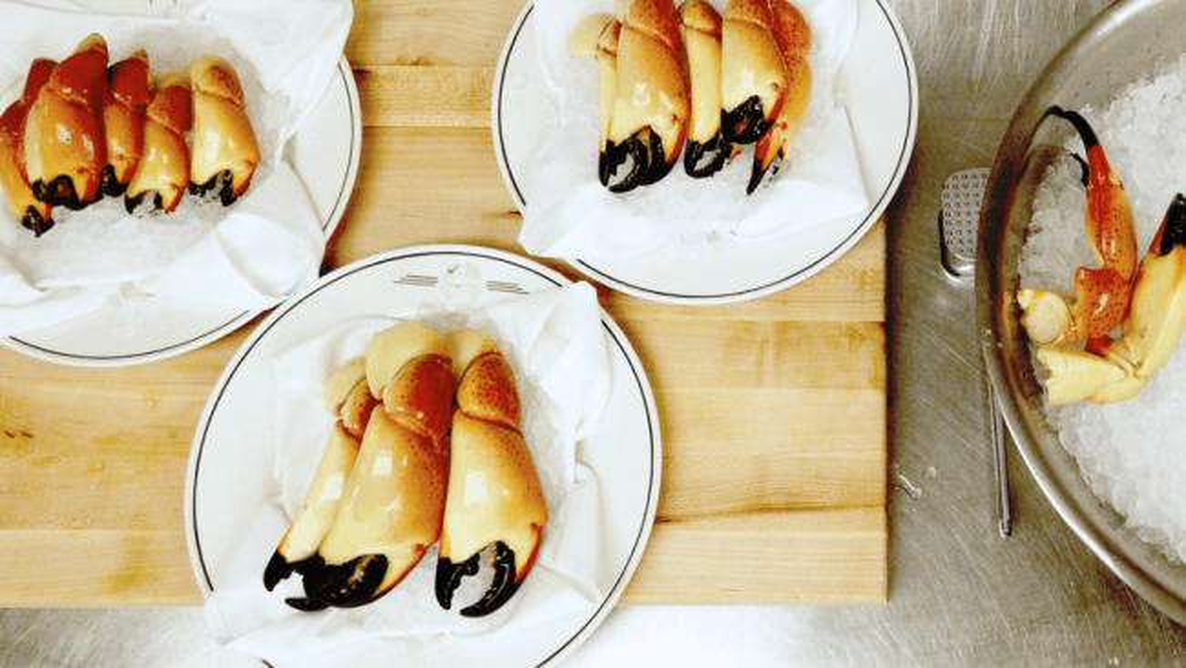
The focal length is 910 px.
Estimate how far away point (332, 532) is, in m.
0.50
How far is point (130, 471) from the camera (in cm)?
59.0
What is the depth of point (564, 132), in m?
0.59
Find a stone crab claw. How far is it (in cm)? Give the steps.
Location: (382, 473)
Opposite edges: (342, 605), (426, 327)
Span in the image = √((426 − 342)² + (605 − 327)²) = 290 px
Physical span ≈ 16.0 cm
Distance = focal length × physical span / span in the image = 910 × 16.0 / 290 = 50.2 cm
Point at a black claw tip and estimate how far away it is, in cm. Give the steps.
Location: (471, 568)
Opposite edges: (436, 588), (513, 575)
Span in the image = √((513 − 436)² + (588 − 575)²) = 78 px
Physical span ≈ 4.4 cm
Distance = focal length × physical span / span in the image = 910 × 4.4 / 78 = 51.3 cm
